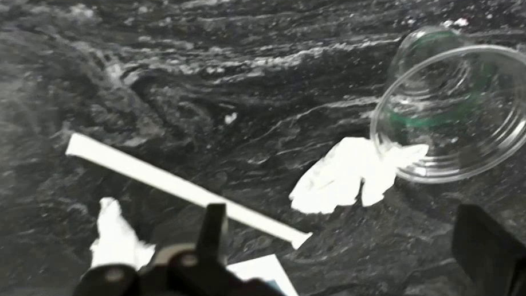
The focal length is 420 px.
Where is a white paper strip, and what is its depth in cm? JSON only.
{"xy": [86, 148], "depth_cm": 36.1}
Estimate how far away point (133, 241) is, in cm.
43.3
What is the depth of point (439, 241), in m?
0.48
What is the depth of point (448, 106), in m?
0.35
